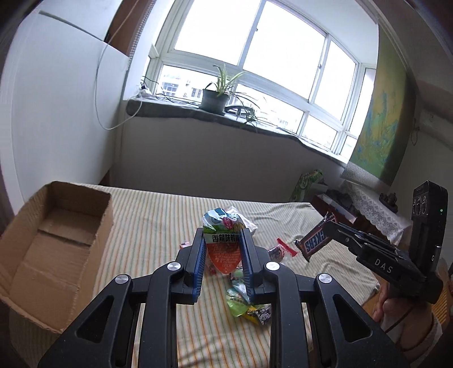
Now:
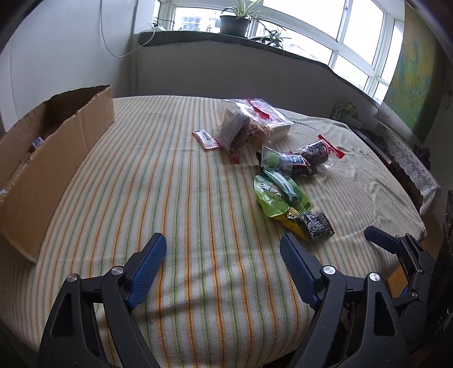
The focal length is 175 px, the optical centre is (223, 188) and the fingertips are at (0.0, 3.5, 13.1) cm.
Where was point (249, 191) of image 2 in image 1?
[223, 298]
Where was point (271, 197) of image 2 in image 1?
[237, 304]
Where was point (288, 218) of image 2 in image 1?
[247, 314]
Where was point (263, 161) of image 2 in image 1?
[232, 275]
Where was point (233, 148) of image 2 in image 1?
[212, 264]
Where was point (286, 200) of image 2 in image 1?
[246, 304]
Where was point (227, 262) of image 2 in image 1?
[213, 340]
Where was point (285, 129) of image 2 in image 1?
[251, 234]
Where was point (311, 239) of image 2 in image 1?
[262, 324]
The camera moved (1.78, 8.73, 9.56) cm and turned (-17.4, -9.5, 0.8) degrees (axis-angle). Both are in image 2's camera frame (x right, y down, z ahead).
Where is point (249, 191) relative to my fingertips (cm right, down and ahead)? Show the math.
In image 1: (223, 298)
Lens distortion: too large to triangulate
Estimated depth ≈ 17.1 cm
Right of the camera = (x - centre x) × depth / focal length = (249 - 223) × 17.1 / 175 = 2.5 cm
Down from the camera = (y - centre y) × depth / focal length = (191 - 188) × 17.1 / 175 = 0.3 cm
Offset = (right, down, depth) - fingertips = (2.5, 0.3, 17.1) - (0.0, 3.5, 13.1) = (2.5, -3.2, 4.0) cm
Between the fingers? no
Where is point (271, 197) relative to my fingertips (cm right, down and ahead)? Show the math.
In image 1: (237, 304)
Lens distortion: too large to triangulate
Estimated depth ≈ 14.3 cm
Right of the camera ≈ 4.1 cm
Down from the camera ≈ 0.8 cm
Offset = (right, down, depth) - fingertips = (4.1, 0.8, 14.3) - (0.0, 3.5, 13.1) = (4.1, -2.7, 1.2) cm
Between the fingers? no
